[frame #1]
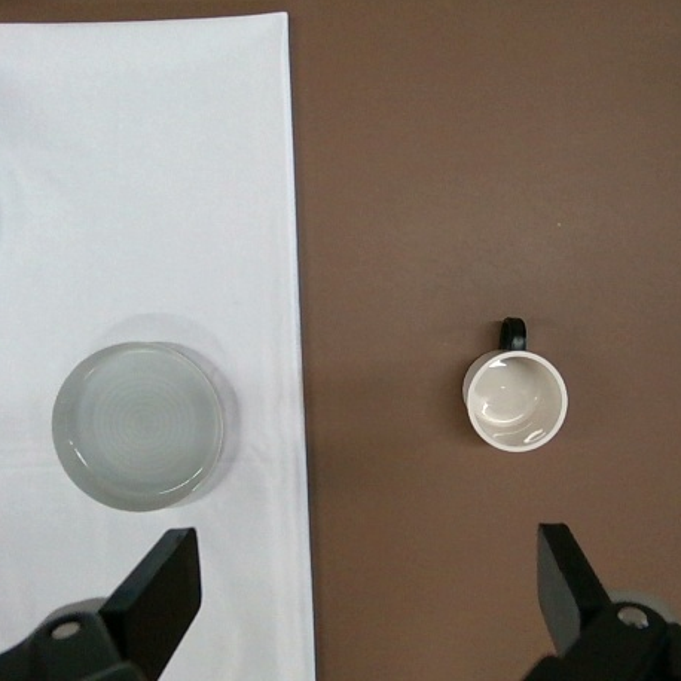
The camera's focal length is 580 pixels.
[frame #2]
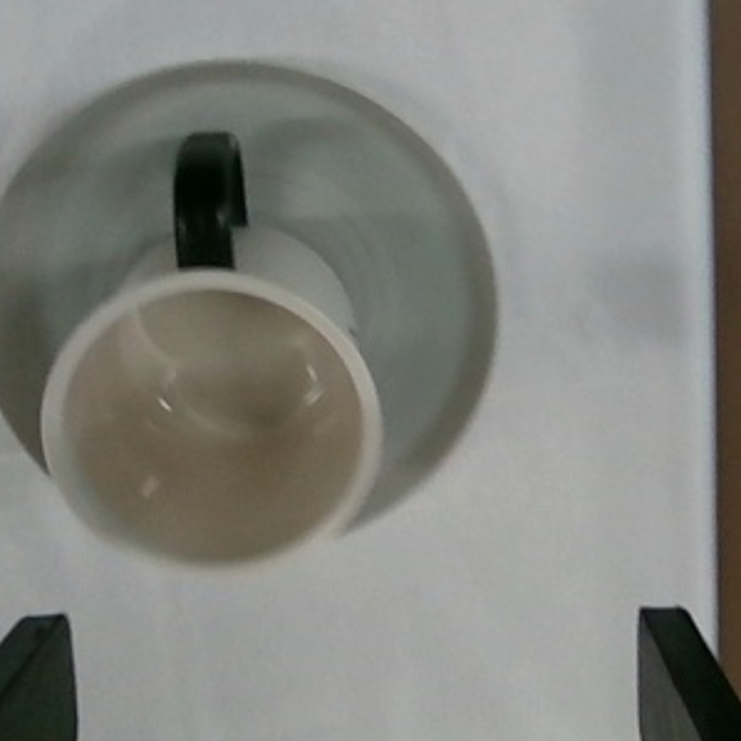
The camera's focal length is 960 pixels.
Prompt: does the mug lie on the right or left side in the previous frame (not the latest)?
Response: right

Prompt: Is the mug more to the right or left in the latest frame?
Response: left

